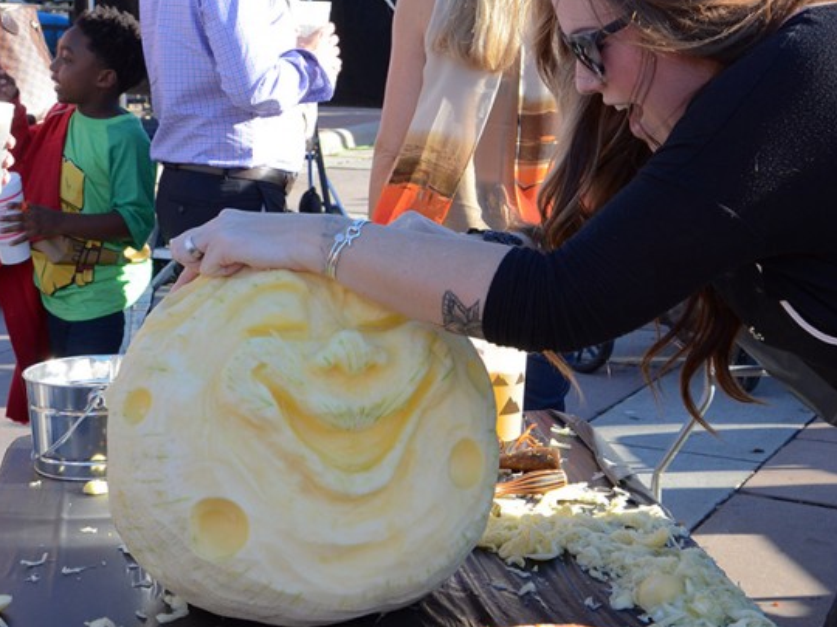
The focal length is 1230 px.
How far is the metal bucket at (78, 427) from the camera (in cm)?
233.6
